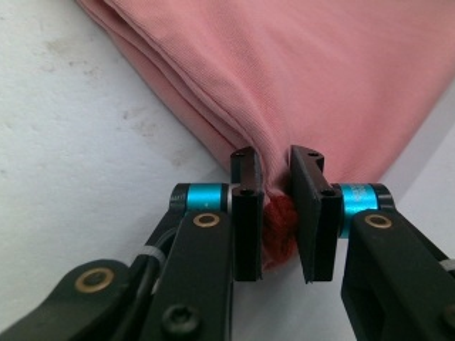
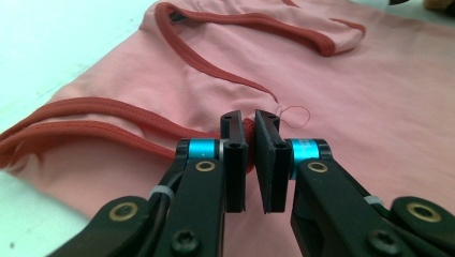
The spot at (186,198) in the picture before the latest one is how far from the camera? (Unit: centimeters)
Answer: 8.0 centimetres
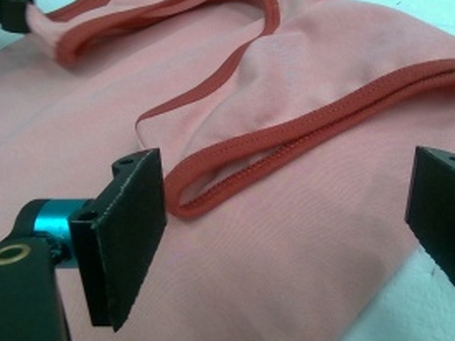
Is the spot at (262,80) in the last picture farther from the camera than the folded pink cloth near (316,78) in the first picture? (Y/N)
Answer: Y
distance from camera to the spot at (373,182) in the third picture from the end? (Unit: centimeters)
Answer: 11.5 centimetres
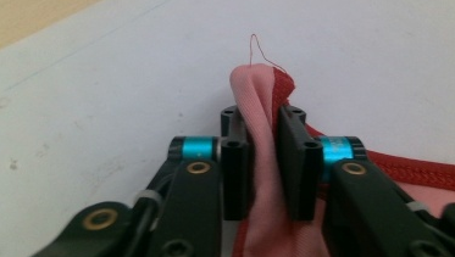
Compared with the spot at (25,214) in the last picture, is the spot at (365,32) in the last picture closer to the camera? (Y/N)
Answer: N
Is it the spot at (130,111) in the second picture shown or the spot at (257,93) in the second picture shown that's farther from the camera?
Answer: the spot at (257,93) in the second picture shown
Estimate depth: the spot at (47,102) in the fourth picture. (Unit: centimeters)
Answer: 12.5 centimetres
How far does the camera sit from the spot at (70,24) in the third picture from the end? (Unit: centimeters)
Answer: 21.7 centimetres
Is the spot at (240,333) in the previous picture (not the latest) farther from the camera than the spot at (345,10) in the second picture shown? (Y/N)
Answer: N
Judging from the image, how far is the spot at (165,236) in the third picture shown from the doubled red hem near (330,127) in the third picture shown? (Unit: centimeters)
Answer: 8.0 centimetres
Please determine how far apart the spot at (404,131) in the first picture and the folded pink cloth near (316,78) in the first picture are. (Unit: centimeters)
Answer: 4.6 centimetres
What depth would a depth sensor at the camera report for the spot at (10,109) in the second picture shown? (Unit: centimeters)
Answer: 15.5 centimetres
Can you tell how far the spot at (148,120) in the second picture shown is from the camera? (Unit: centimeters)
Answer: 12.7 centimetres
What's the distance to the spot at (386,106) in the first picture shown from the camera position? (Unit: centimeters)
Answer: 14.0 centimetres
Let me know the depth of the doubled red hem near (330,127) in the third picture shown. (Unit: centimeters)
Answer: 14.9 centimetres
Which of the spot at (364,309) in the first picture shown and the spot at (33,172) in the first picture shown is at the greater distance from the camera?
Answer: the spot at (33,172) in the first picture shown
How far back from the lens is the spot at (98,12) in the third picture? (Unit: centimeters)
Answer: 24.0 centimetres
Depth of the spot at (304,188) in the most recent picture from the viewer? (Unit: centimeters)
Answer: 7.5 centimetres
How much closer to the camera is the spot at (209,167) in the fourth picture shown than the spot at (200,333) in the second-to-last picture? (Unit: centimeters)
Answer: 3.5 centimetres
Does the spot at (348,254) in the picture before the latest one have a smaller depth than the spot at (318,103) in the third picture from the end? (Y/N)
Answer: Y
